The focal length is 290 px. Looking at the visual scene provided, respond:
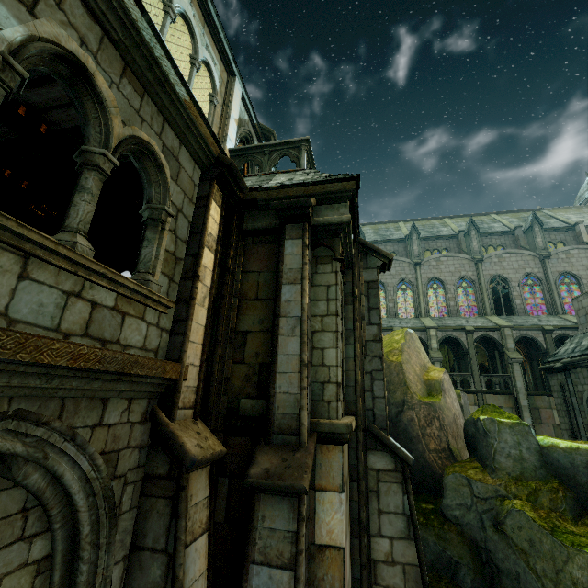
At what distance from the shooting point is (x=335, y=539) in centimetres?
395

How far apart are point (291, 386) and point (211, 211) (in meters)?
3.03

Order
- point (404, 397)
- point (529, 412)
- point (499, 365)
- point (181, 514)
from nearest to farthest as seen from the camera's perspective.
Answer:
point (181, 514), point (404, 397), point (529, 412), point (499, 365)

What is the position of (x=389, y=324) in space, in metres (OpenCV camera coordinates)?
(9.30, 3.01, 28.77)

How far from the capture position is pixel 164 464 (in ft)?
11.0

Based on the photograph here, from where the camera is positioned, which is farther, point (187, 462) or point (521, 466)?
point (521, 466)

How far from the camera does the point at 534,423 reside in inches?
906

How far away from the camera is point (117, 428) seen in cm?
304

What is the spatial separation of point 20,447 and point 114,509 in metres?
1.26

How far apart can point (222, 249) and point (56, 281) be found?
10.9ft

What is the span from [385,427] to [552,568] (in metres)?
2.99

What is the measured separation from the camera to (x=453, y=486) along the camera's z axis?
21.7 ft

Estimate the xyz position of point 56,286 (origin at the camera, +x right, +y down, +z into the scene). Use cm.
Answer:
(-201, -7, 248)

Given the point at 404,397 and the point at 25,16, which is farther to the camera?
the point at 404,397

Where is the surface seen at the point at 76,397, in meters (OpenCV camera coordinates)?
(-1.93, 0.92, 2.62)

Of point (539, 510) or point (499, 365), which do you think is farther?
point (499, 365)

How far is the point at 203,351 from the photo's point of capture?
4.30 m

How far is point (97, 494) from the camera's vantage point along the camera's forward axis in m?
2.85

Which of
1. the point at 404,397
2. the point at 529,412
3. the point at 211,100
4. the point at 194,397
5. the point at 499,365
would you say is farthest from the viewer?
the point at 499,365

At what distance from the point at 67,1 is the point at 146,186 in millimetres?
1797

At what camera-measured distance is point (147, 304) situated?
11.3ft

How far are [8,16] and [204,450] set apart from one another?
14.1ft

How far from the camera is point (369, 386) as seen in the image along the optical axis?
6090 mm
